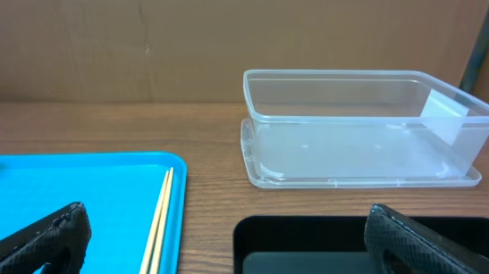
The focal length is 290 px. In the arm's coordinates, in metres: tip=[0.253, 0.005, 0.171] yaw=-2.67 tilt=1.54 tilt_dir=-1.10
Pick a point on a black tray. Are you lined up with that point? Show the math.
Black tray: at (283, 244)
Spot straight below the gripper: below the image
Gap right in the image ≈ 0.057 m
Gap up in the image ≈ 0.130 m
Image right, in the arm's axes = (cos(yaw), sin(yaw)) = (cos(-2.67), sin(-2.67)) = (-0.891, -0.454)
Image up, in the arm's axes = (-sin(yaw), cos(yaw)) = (0.454, -0.891)
Move = gap right × image right + gap up × image up = 0.057 × (-0.891, -0.454) + 0.130 × (0.454, -0.891) = (0.008, -0.142) m
New position = tip + move = (0.253, 0.005) + (0.008, -0.142) = (0.261, -0.137) m
Distance to move = √(0.008² + (-0.142)²) = 0.142 m
Lined up (within 0.02 m)? 0.142 ≥ 0.02, so no
